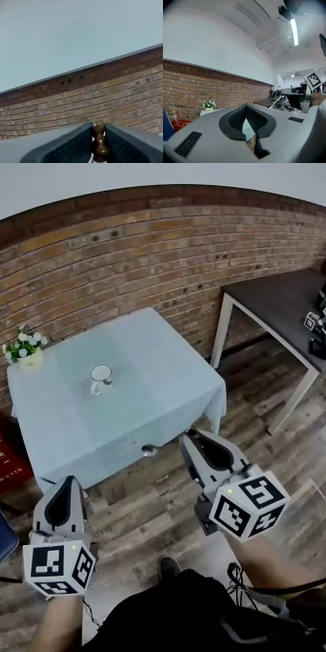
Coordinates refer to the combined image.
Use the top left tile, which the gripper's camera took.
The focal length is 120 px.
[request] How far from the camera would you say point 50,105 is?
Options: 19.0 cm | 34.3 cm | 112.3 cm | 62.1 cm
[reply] 112.3 cm
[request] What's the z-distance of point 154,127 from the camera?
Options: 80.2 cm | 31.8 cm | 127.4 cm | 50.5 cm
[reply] 80.2 cm
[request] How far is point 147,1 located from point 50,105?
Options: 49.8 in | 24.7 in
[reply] 49.8 in
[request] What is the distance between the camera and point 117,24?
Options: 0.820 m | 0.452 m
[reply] 0.820 m
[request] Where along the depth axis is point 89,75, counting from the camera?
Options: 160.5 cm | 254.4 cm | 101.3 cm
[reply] 101.3 cm
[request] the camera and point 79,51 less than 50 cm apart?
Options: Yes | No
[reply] No
